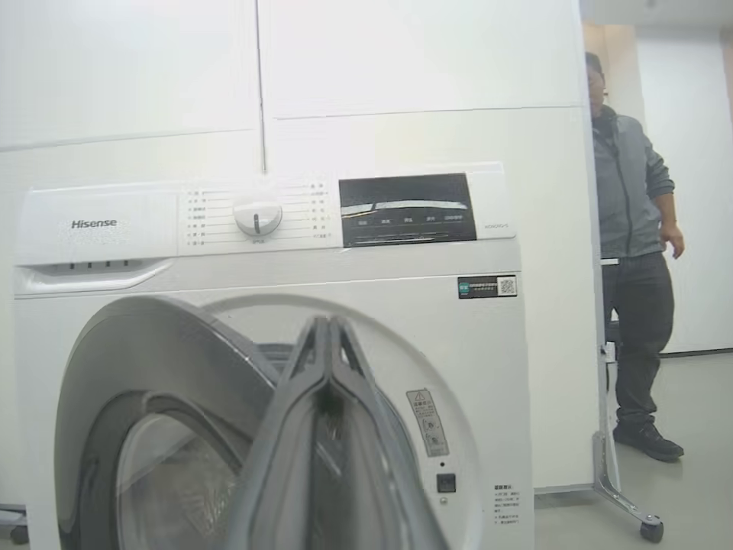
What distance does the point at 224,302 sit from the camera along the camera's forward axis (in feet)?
1.244

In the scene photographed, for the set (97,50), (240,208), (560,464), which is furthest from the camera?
(560,464)

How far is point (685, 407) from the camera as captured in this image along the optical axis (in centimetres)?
193.1

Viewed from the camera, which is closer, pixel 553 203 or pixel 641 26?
pixel 553 203

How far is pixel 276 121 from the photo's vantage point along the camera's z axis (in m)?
0.954

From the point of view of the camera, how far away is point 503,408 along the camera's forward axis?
42.3 cm

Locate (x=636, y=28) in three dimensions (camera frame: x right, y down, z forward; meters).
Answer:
(1.927, -1.761, 2.757)

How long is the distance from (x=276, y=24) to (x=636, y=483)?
1.753m

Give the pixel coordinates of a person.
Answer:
(631, 230)

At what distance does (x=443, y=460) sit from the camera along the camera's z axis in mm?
433

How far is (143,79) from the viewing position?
90.6 cm

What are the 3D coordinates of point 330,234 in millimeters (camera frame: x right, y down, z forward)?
(-36, -40, 376)

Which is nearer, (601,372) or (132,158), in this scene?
(132,158)

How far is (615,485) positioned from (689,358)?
2419mm

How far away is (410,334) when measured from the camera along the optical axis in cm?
40.1

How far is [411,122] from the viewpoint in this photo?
3.336ft

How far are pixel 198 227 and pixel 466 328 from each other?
295 millimetres

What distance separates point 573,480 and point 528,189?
2.784ft
